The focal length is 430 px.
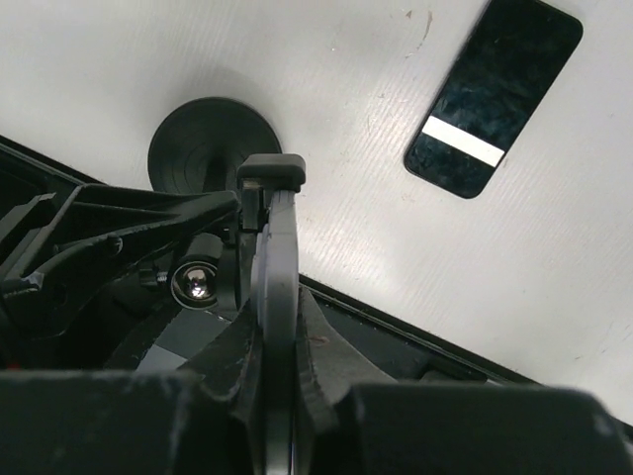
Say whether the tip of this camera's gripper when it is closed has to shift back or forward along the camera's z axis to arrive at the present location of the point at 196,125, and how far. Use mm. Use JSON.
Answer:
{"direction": "forward", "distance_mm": 200}

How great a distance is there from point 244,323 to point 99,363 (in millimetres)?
111

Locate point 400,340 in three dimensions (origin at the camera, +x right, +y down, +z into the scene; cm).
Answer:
(8.0, 10.3, 43.6)

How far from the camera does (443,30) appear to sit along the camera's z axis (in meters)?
0.336

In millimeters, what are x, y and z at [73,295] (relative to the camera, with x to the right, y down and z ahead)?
(-94, 22, 155)

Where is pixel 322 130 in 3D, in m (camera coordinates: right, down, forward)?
(0.002, -0.091, 0.362)

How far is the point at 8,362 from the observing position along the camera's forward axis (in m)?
0.143

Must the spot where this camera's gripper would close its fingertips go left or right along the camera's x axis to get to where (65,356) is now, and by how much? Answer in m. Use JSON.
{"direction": "left", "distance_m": 0.084}

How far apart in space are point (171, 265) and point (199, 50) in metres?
0.224

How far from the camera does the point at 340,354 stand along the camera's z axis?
0.086 metres

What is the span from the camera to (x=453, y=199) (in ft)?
1.255

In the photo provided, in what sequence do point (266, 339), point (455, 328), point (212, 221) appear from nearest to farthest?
1. point (266, 339)
2. point (212, 221)
3. point (455, 328)

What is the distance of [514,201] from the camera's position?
1.260 ft

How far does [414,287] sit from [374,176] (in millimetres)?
115

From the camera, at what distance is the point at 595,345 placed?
1.431 feet

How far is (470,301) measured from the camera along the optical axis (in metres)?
0.419

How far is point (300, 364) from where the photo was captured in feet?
0.266

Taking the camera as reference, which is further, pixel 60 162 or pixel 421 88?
pixel 60 162

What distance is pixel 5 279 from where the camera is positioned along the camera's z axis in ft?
0.472

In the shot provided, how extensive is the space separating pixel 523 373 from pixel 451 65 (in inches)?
12.19

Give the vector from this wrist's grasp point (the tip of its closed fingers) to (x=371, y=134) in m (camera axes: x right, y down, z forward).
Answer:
(0.060, -0.104, 0.215)

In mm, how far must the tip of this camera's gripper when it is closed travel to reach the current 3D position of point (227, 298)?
46

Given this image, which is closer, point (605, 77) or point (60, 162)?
point (605, 77)

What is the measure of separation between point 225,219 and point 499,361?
0.348m

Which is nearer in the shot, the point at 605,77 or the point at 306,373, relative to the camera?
the point at 306,373

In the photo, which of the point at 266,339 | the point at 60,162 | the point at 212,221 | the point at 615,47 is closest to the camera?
the point at 266,339

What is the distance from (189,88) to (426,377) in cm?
36.1
